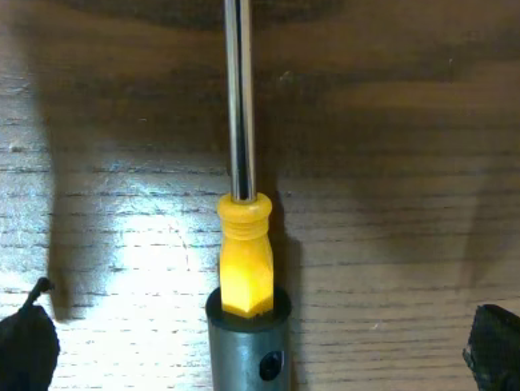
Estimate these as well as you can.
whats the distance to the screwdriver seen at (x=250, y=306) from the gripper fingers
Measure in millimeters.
Around 14 millimeters, I'd say.
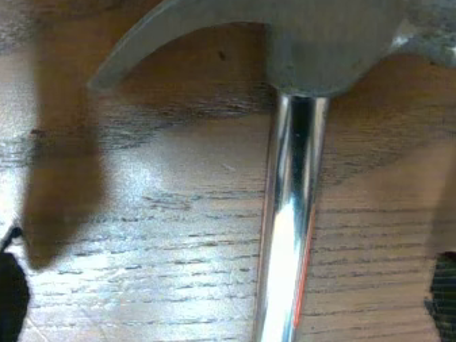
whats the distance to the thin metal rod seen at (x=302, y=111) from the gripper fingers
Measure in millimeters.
Around 43 millimeters, I'd say.
